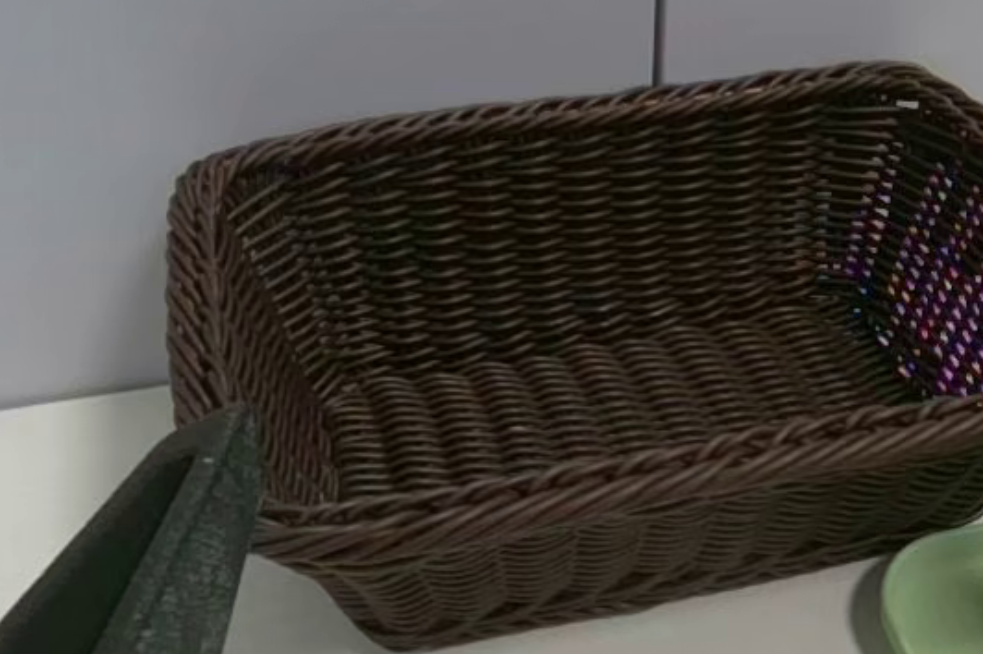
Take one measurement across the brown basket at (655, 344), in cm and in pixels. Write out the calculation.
Actual span ≈ 18.7 cm
Opposite edges: (624, 95), (715, 588)
Span in the image = √((715 - 624)² + (588 - 95)²) = 501 px
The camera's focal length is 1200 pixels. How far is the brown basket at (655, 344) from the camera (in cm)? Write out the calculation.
Depth = focal length × actual span / span in the image = 1200 × 18.7 / 501 = 44.8 cm
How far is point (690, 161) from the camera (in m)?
0.46
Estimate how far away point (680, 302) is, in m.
0.50
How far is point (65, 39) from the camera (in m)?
0.39
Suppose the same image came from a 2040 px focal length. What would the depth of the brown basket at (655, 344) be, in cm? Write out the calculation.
Depth = focal length × actual span / span in the image = 2040 × 18.7 / 501 = 76.1 cm
